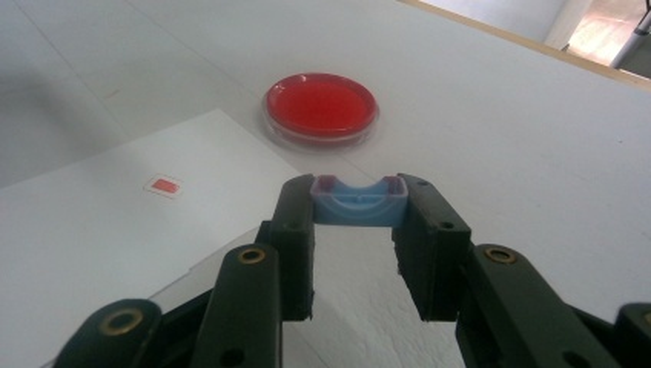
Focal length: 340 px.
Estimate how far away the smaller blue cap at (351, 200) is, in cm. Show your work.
Physical size ≈ 2.3 cm
Edge pixels: (312, 200), (405, 202)
Apparent size = √((405 - 312)² + (202 - 200)²) = 93 px
Distance from the camera = focal length × physical size / apparent size = 340 × 2.3 / 93 = 8.4 cm
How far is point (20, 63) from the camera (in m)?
0.261
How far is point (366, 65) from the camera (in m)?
0.306
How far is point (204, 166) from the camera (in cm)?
19.5
